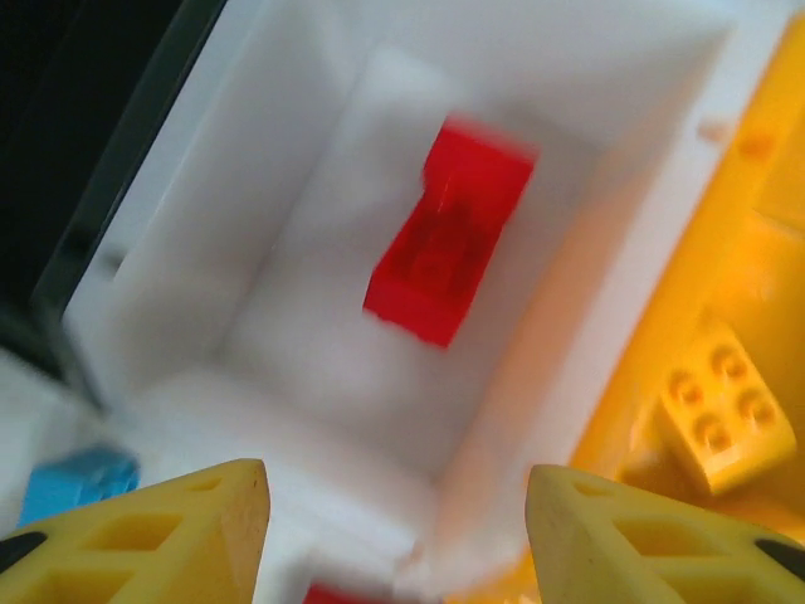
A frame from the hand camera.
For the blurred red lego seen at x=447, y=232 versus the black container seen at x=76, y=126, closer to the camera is the blurred red lego.
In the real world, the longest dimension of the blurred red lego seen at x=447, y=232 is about 6.9 cm.
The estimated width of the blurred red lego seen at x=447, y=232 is 3.1 cm.
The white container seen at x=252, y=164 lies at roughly 15.0 cm from the camera.
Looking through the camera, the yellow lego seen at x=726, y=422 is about 15.7 cm away.
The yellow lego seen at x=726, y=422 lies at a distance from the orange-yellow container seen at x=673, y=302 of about 7.8 cm.
